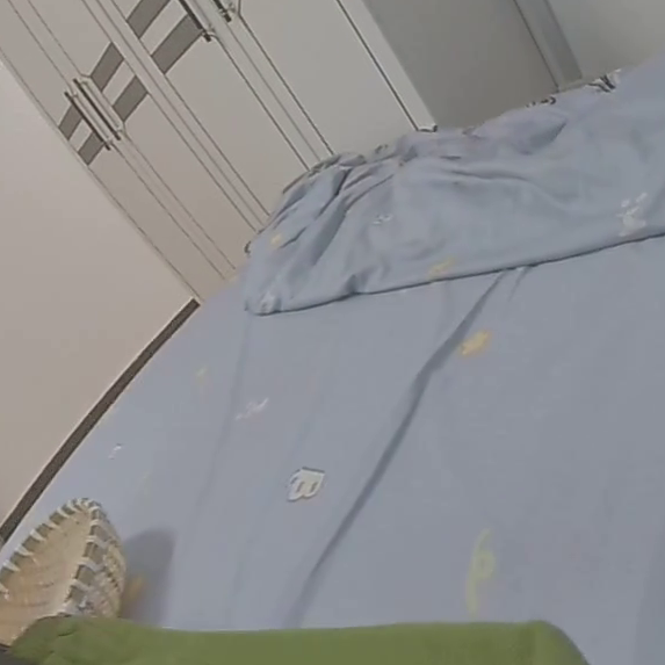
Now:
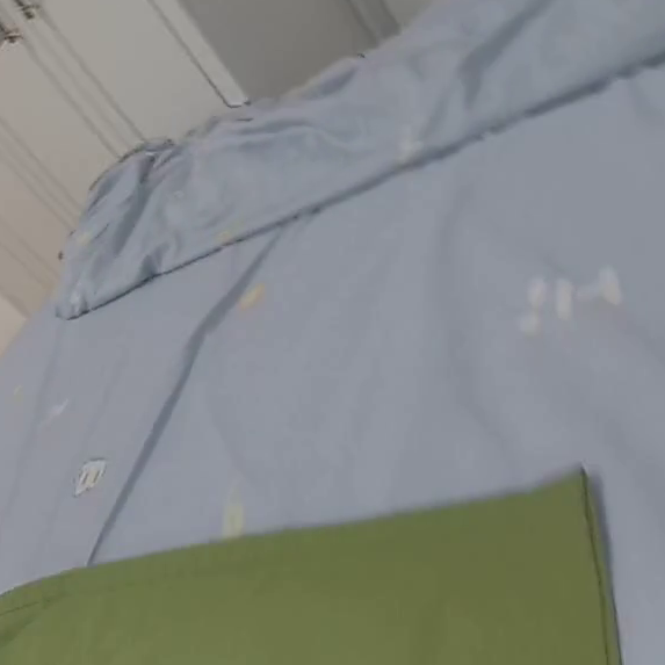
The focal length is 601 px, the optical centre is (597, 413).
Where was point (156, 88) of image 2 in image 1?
[345, 102]
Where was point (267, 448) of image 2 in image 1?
[512, 504]
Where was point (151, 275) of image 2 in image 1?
[353, 292]
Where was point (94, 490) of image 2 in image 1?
[311, 502]
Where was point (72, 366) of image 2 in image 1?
[267, 366]
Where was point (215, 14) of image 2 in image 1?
[409, 39]
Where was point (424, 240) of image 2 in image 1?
[656, 327]
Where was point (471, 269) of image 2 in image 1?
out of view
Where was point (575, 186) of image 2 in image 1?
out of view
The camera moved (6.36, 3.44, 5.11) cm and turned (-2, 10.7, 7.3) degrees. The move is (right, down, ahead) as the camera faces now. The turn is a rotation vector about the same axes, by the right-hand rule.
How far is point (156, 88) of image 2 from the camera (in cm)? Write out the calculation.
Same point in image 1: (345, 102)
Lens distortion: too large to triangulate
Estimated depth ≈ 96.5 cm
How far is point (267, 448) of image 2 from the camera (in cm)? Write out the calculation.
Same point in image 1: (512, 504)
Lens distortion: too large to triangulate
Estimated depth ≈ 29.2 cm
